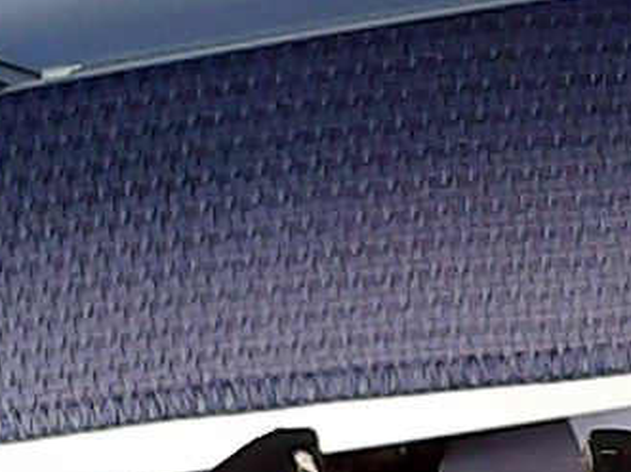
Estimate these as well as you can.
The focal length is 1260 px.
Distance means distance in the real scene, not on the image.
The spot at pixel (525, 265) and the spot at pixel (416, 242) sit about 1.0 in from each other.
The spot at pixel (71, 124) and the spot at pixel (452, 318) sit about 4.0 in from each other.
The spot at pixel (29, 400) and the spot at pixel (601, 118) sit about 6.1 in from each other.
In camera coordinates, the spot at pixel (71, 124) has a depth of 11.9 in.
The estimated depth of the spot at pixel (416, 242) from the camera is 11.6 in.
The spot at pixel (525, 265) has a depth from the camera of 11.6 in.
The camera sees the spot at pixel (29, 400) at a depth of 12.3 in.
